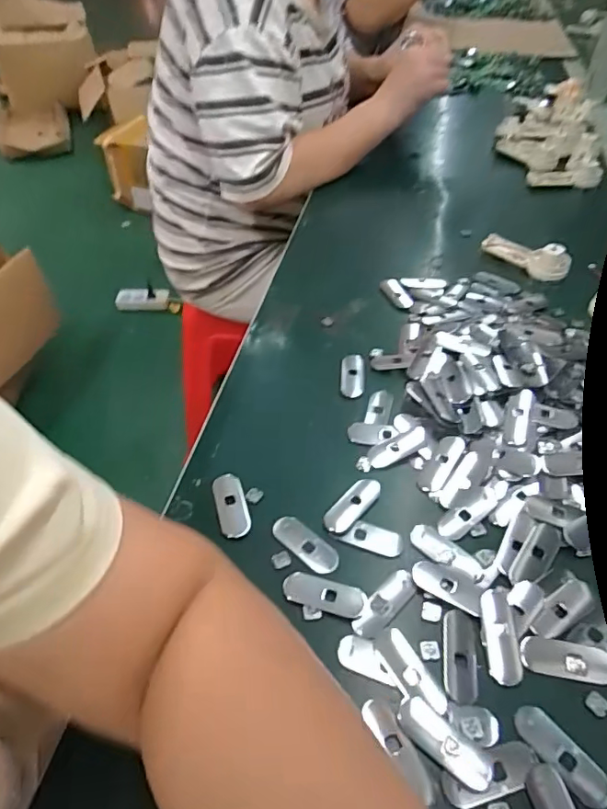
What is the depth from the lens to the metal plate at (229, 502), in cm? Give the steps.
Opposite edges: (224, 474), (238, 539)
Physical span parallel to the image plane ≈ 4.6 cm
Span in the image = √((238 - 224)² + (539 - 474)²) = 66 px
Focal length ≈ 530 px
Depth = focal length × physical span / span in the image = 530 × 4.6 / 66 = 36.9 cm
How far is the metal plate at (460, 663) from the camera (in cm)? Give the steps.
Opposite edges: (458, 610), (461, 705)
Physical span parallel to the image plane ≈ 5.3 cm
Span in the image = √((461 - 458)² + (705 - 610)²) = 95 px
Depth = focal length × physical span / span in the image = 530 × 5.3 / 95 = 29.6 cm
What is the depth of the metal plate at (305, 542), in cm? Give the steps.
Opposite edges: (277, 520), (335, 570)
Physical span parallel to the image plane ≈ 5.1 cm
Span in the image = √((335 - 277)² + (570 - 520)²) = 77 px
Depth = focal length × physical span / span in the image = 530 × 5.1 / 77 = 35.1 cm
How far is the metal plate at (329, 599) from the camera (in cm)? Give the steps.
Opposite edges: (282, 585), (363, 608)
Physical span parallel to the image plane ≈ 5.2 cm
Span in the image = √((363 - 282)² + (608 - 585)²) = 84 px
Depth = focal length × physical span / span in the image = 530 × 5.2 / 84 = 32.8 cm
